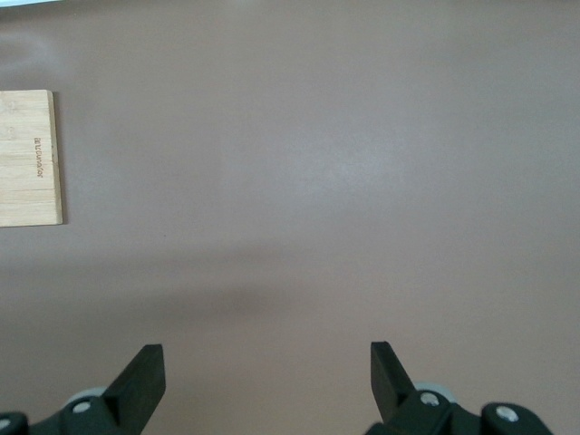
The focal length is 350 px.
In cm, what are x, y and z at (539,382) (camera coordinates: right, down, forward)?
(46.7, 30.9, 65.5)

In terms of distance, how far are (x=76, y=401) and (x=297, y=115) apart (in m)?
0.570

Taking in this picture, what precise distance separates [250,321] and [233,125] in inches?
14.17

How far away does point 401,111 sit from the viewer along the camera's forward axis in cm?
62.8

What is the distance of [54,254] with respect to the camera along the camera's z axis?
0.645 metres

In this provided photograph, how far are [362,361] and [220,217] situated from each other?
1.232 feet

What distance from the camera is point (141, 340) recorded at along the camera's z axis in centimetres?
65.3

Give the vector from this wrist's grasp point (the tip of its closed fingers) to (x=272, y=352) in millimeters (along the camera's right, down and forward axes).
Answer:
(-26, 189, 490)

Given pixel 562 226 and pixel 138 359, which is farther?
pixel 562 226

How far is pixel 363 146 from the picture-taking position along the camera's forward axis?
0.632 meters

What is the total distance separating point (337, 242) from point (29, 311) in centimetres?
58.9

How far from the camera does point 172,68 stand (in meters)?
0.625

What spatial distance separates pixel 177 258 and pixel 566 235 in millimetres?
719

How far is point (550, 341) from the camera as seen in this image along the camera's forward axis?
651 millimetres

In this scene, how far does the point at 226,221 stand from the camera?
0.641m

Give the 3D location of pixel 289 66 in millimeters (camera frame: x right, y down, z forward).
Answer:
(-5, -272, 624)

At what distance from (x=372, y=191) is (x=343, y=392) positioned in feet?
1.251

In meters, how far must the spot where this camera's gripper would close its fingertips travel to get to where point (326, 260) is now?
0.486

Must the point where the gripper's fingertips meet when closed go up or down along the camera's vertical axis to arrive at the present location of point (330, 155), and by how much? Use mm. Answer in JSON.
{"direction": "up", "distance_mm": 174}

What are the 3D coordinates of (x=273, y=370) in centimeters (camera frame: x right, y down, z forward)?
(-3.5, 28.4, 65.6)

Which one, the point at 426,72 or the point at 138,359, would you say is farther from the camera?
the point at 426,72

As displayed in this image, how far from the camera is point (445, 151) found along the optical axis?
0.632 m

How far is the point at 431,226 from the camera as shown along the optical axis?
0.640 meters

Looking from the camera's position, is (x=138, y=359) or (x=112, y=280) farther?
(x=112, y=280)

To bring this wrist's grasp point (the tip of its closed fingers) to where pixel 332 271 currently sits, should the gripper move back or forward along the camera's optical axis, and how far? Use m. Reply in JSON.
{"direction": "forward", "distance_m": 0.481}
